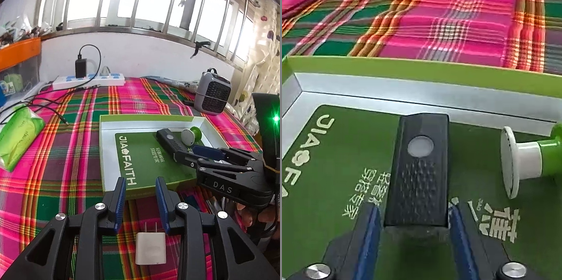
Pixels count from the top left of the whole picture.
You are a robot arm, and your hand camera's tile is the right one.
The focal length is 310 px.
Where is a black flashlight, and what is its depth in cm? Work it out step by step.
Location: (418, 182)
Edges: (392, 169), (447, 171)
Apparent size = √((447 - 392)² + (171 - 169)²) = 55 px
Actual size ≈ 2.5 cm
Depth = focal length × actual size / apparent size = 310 × 2.5 / 55 = 14.1 cm
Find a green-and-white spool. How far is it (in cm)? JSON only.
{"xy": [537, 162], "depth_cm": 12.8}
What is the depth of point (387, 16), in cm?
27.8
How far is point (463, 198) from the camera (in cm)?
14.9
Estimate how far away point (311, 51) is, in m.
0.266
